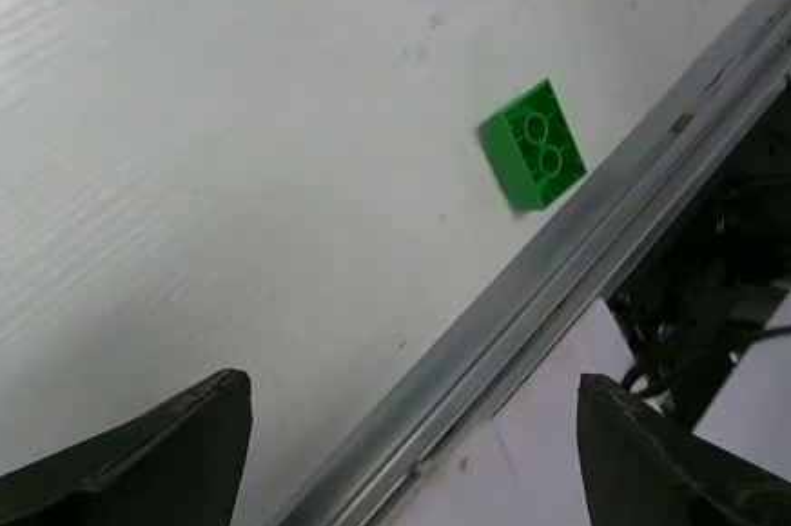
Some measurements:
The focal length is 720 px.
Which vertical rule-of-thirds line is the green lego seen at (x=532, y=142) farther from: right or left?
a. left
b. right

a.

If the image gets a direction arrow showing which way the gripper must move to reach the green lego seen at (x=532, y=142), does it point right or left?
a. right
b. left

a.

